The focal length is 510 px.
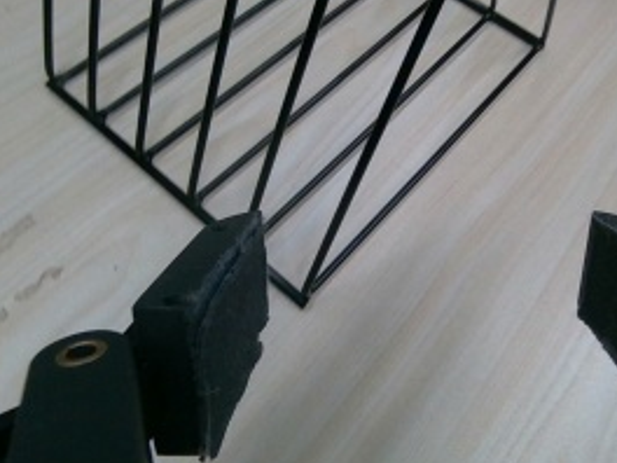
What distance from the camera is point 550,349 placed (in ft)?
0.635

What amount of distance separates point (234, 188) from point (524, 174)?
13.4 centimetres

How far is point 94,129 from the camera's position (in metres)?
0.243

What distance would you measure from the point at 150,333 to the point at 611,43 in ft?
0.968

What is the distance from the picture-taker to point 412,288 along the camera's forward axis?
206 mm

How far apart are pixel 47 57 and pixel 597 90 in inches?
10.54

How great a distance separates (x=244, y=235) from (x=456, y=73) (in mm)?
207

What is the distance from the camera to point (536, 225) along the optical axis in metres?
0.216

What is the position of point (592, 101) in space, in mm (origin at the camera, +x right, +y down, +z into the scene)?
(148, -68, 244)

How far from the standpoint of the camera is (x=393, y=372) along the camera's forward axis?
0.193m

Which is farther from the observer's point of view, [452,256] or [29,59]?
[29,59]

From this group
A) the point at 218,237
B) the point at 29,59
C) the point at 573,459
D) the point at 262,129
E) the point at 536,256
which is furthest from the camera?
the point at 29,59

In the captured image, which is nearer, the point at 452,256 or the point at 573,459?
the point at 573,459

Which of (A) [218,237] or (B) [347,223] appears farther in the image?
(B) [347,223]

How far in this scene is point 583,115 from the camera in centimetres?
24.0

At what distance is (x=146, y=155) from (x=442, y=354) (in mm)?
152

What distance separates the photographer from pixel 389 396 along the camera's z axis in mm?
190

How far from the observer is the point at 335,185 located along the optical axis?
228 mm

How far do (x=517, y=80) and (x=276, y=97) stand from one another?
0.124 metres

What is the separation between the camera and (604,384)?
0.612 ft

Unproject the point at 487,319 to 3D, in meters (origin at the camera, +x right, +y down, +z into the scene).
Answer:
(0.073, 0.036, 0.200)

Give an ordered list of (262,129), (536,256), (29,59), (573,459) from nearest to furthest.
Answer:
(573,459)
(536,256)
(262,129)
(29,59)

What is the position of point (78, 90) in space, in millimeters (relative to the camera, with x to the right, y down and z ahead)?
(-107, -67, 255)
